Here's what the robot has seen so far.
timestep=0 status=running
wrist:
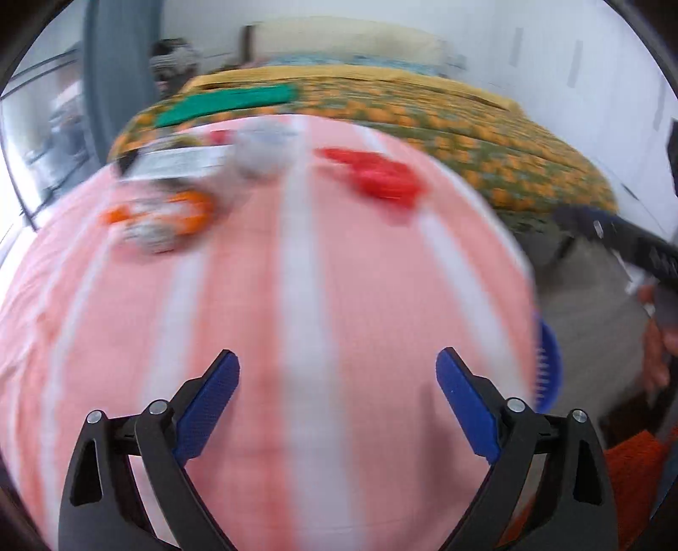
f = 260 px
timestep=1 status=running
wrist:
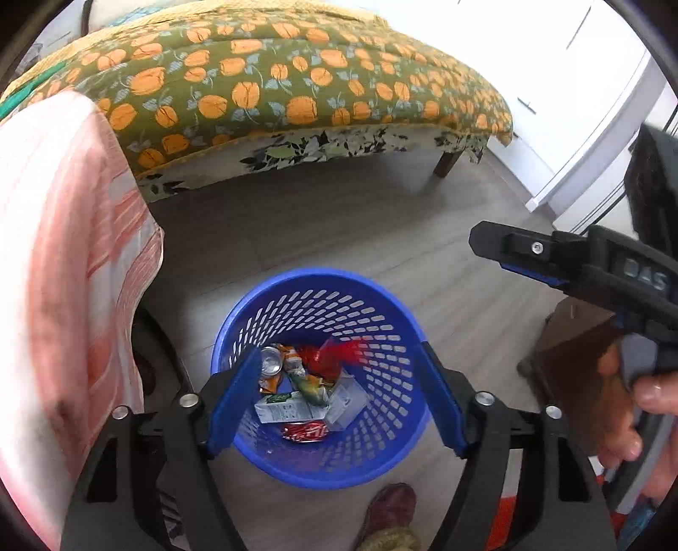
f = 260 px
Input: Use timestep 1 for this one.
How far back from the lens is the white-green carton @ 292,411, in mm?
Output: 374 millimetres.
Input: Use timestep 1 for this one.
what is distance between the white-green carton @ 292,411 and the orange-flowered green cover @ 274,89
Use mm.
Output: 490 millimetres
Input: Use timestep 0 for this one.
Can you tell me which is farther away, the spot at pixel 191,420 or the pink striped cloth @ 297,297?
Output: The pink striped cloth @ 297,297 is the farther one.
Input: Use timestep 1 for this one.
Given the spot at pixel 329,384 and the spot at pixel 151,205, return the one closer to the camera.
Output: Pretty sure it's the spot at pixel 329,384.
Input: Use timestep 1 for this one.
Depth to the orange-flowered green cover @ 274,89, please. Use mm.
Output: Roughly 289 millimetres.
